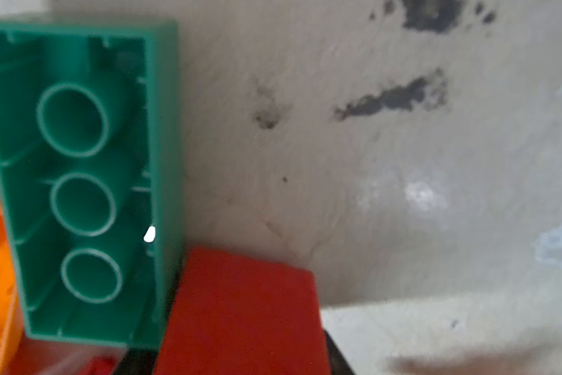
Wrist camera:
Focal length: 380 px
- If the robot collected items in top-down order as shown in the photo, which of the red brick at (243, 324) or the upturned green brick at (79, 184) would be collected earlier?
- the upturned green brick
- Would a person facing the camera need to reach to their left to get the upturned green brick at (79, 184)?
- no
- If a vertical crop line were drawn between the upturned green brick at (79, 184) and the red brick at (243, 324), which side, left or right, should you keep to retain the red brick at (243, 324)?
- right
